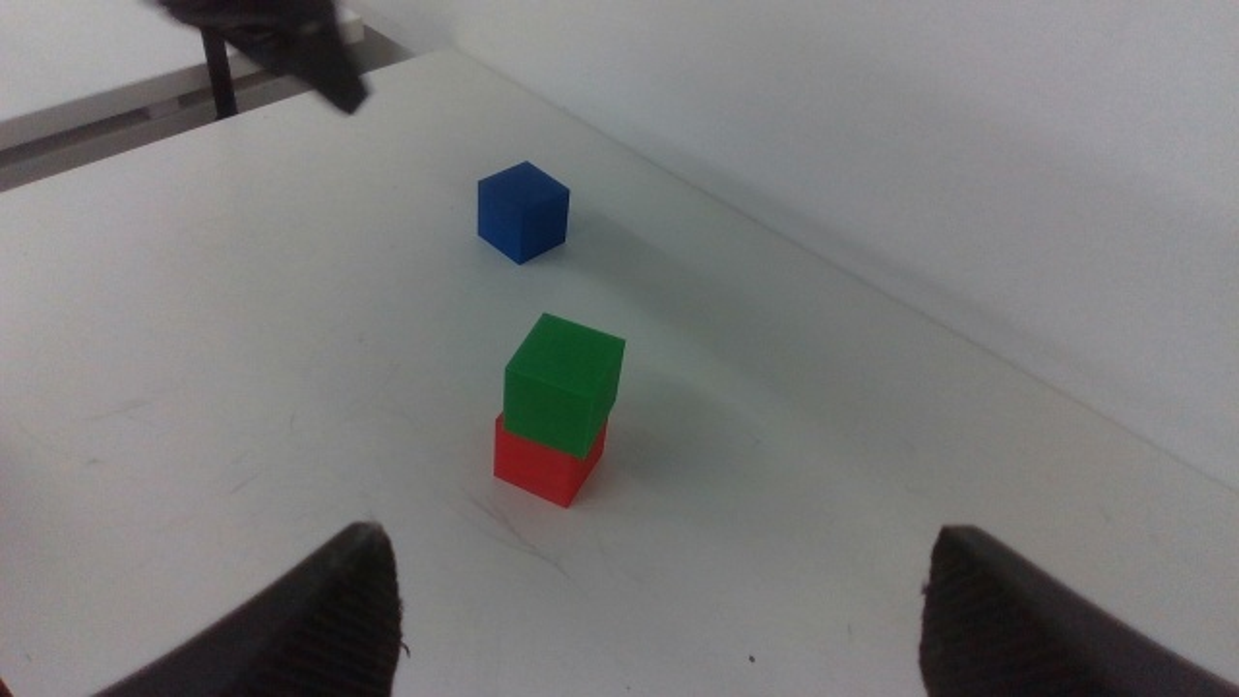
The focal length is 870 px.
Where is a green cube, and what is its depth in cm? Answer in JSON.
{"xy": [562, 376], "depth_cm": 46.2}
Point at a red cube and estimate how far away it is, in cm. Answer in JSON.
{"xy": [539, 467], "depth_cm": 50.7}
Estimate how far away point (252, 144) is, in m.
0.758
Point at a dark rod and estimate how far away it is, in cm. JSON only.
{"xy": [221, 76], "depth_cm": 85.0}
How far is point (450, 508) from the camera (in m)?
0.508
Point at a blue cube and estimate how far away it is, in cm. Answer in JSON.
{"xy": [523, 196], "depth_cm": 65.8}
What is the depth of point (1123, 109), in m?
0.539
